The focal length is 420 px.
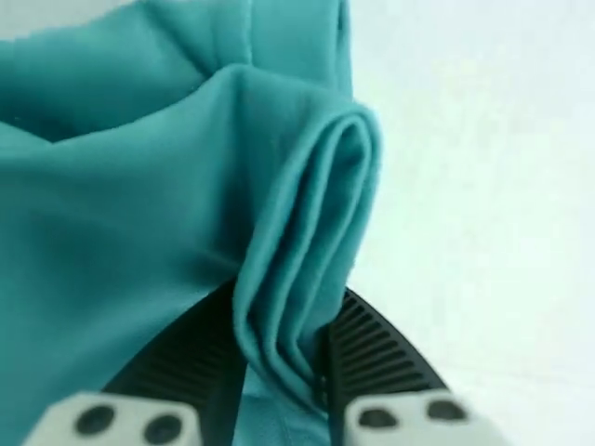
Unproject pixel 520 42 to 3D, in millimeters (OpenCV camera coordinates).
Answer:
(53, -45, 104)

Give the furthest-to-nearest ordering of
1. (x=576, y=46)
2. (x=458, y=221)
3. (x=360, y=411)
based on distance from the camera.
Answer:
(x=458, y=221) → (x=576, y=46) → (x=360, y=411)

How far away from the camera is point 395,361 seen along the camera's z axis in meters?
0.091

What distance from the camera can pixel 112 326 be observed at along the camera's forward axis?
0.129 metres

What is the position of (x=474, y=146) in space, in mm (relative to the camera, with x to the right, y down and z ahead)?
(46, -21, 116)

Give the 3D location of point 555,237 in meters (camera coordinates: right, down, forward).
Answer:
(0.074, 0.004, 0.126)

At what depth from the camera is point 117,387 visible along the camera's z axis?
8.3 cm

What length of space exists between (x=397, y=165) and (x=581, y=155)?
50 mm

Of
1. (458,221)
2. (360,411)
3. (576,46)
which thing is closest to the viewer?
(360,411)

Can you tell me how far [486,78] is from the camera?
10.8 centimetres

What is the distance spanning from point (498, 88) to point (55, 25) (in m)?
0.114

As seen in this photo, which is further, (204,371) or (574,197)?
(574,197)

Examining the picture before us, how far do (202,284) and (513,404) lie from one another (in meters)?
0.120

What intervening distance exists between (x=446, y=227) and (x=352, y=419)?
0.071m

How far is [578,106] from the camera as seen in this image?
4.34 inches

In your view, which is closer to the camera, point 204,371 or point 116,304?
point 204,371

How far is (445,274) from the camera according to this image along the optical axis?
0.437 ft

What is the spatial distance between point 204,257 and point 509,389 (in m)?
0.117

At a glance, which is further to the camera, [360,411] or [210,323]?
[210,323]

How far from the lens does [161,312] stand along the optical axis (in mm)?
129

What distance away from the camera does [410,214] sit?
0.410ft

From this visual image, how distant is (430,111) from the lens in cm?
11.2
